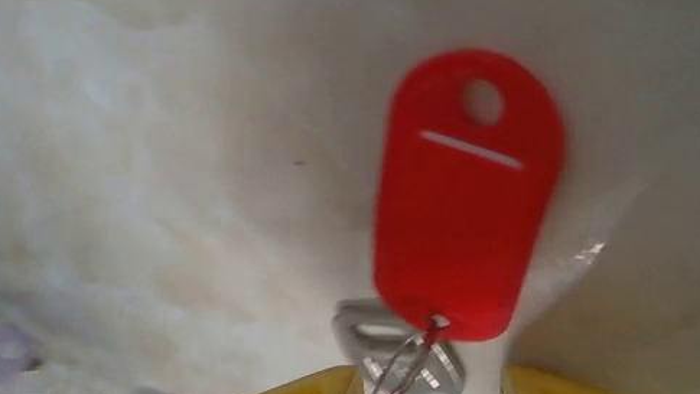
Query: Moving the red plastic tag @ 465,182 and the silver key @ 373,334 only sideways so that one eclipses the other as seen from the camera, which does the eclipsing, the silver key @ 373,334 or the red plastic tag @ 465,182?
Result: The red plastic tag
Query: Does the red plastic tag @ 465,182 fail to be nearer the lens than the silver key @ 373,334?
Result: No
